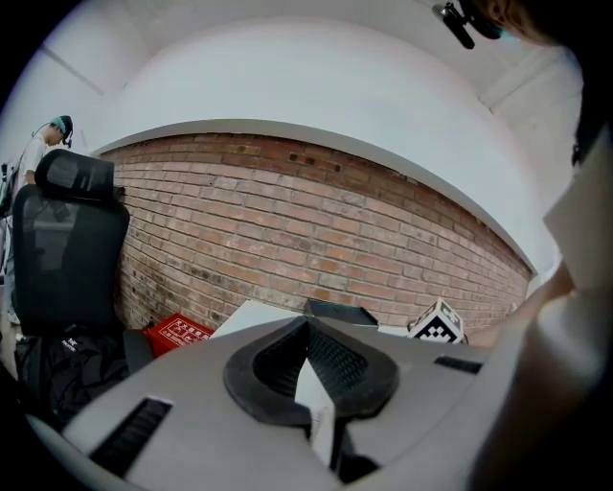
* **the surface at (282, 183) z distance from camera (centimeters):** 56.8
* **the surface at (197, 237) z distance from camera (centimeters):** 56.4
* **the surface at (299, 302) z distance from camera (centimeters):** 57.1
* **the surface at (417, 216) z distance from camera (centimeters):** 57.7
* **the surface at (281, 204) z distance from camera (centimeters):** 56.9
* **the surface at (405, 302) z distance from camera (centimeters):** 57.9
